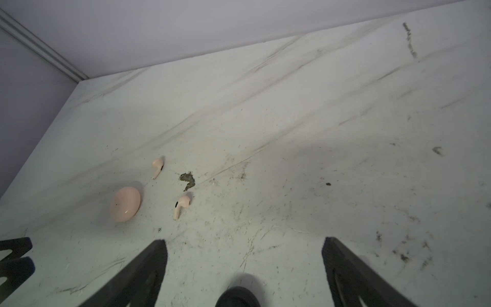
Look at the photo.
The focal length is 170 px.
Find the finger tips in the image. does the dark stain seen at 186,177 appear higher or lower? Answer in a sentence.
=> The dark stain seen at 186,177 is higher in the image.
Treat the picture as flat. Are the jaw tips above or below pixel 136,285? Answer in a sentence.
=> In the picture, the jaw tips are above pixel 136,285.
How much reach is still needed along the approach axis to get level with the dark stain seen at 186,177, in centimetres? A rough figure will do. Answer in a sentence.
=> Depth-wise, along the approach, the dark stain seen at 186,177 lies in front of the fingers by 16 centimetres.
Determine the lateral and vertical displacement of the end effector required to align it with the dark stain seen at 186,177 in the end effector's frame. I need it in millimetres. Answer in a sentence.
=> The in-plane displacement from the gripper axis to the dark stain seen at 186,177 amounts to 88 millimetres to the left and 66 millimetres down.
